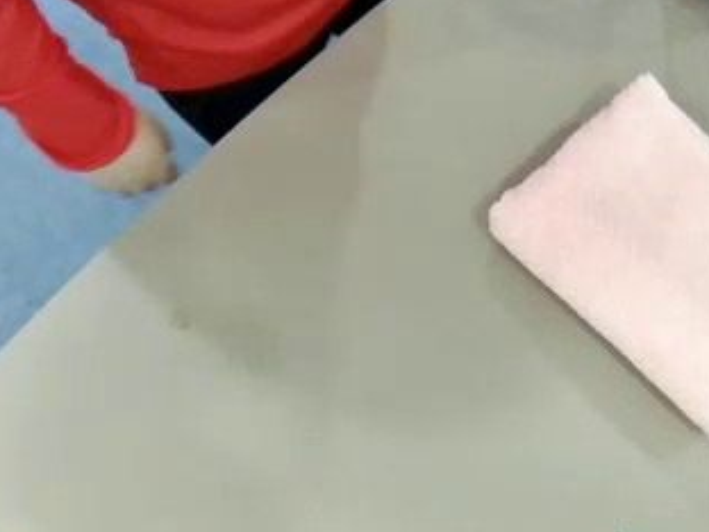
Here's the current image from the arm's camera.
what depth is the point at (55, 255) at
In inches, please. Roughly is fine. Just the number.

67

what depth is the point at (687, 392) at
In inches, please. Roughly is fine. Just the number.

24

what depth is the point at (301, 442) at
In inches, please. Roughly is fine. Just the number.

26

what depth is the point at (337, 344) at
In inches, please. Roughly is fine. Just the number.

27

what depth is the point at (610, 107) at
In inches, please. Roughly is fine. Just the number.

27

